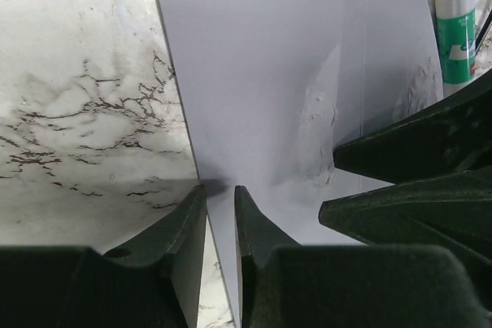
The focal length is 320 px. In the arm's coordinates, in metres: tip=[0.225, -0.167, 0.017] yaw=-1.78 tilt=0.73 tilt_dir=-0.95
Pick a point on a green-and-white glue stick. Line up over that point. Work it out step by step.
Green-and-white glue stick: at (454, 2)
Going straight down, the gripper lands at: (212, 186)
Offset right in the image ≈ 0.151 m
Offset up in the image ≈ 0.087 m
Image right, in the arm's axes = (cos(yaw), sin(yaw)) = (cos(-1.78), sin(-1.78)) = (-0.208, -0.978)
Image up, in the arm's axes = (-sin(yaw), cos(yaw)) = (0.978, -0.208)
Move = offset right · image right + offset up · image up = 0.151 · (-0.208, -0.978) + 0.087 · (0.978, -0.208) = (0.054, -0.166) m
Goal = tip + move = (0.225, -0.167) + (0.054, -0.166) = (0.279, -0.333) m
Length of the move = √(0.054² + (-0.166)²) = 0.175 m
Lined up already (within 0.02 m)? 0.175 ≥ 0.02, so no
